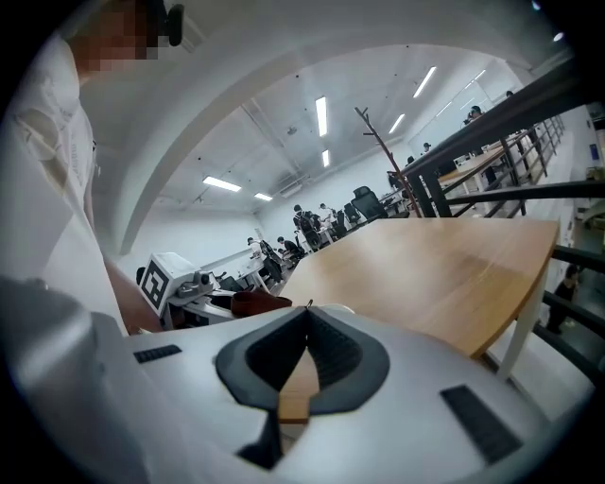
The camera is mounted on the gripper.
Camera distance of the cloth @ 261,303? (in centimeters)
Close to 17.1cm.
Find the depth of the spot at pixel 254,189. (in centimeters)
508.6cm or so.
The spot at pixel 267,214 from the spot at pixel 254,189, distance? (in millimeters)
That's roughly 1185mm.
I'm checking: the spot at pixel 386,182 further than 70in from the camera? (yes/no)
yes
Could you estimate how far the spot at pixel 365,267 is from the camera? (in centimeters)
Roughly 49.7cm from the viewpoint.
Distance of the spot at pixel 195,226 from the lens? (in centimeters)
The spot at pixel 195,226 sits about 359.0cm away.
